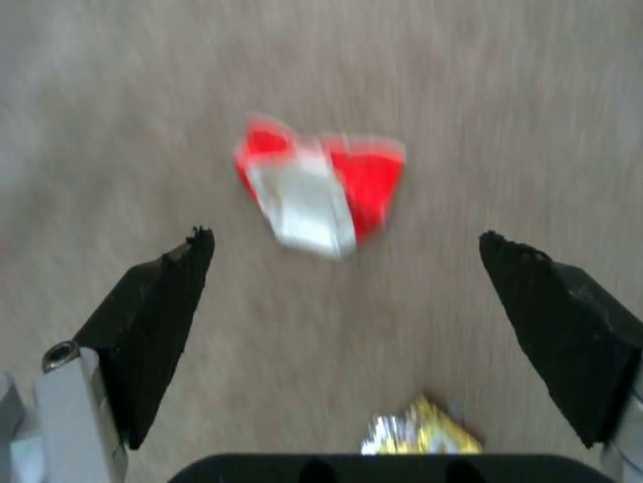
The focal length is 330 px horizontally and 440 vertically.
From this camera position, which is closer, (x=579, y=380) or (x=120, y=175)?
(x=579, y=380)

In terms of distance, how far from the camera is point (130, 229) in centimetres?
35.8

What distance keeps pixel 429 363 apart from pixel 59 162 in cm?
45.3

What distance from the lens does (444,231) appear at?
30.1 centimetres

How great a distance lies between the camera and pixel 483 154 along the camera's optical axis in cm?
31.1

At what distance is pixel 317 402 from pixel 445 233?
6.39 inches

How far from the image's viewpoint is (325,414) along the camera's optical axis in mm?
284

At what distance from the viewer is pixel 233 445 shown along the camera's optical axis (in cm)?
28.9

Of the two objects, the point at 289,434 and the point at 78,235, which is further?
the point at 78,235

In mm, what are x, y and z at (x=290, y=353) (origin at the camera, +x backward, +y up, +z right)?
(-301, -76, -30)

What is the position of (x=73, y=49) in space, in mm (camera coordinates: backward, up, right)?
(-430, 192, -331)

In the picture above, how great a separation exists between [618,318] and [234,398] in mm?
284

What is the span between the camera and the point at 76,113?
1.331 feet

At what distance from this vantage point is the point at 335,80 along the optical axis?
35.6 centimetres

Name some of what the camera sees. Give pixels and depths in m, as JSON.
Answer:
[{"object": "brown-gold snack wrapper", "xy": [419, 437], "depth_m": 0.254}]

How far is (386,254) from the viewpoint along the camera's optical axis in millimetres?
305

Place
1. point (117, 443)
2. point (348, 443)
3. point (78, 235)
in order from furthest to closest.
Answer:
point (78, 235)
point (348, 443)
point (117, 443)

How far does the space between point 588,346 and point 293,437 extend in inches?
9.79
